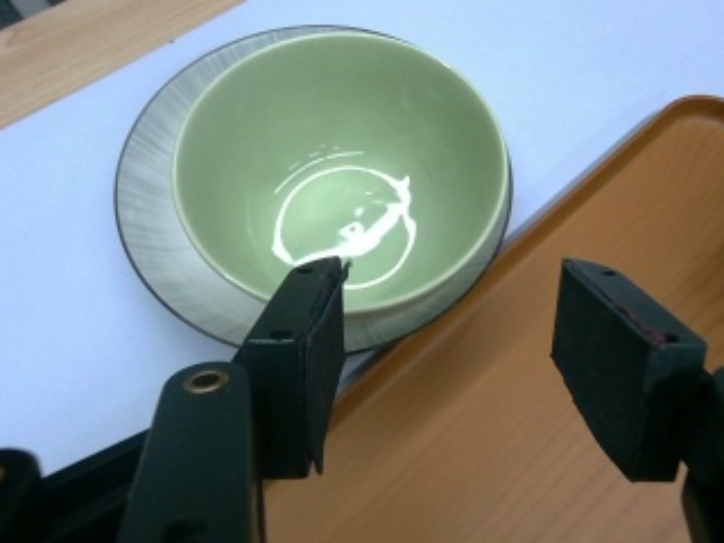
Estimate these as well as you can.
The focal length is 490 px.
<question>Give a pixel on the green bowl, and its distance along the optical axis in cm. (Use "can't see it" if it's out of view.)</question>
<answer>(x=340, y=164), 26 centimeters</answer>
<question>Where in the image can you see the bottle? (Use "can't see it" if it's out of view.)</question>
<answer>can't see it</answer>
<question>Estimate how far from the lens the point at (x=324, y=188) is. Answer in cm. A rough figure will do.</question>
<answer>25 centimeters</answer>
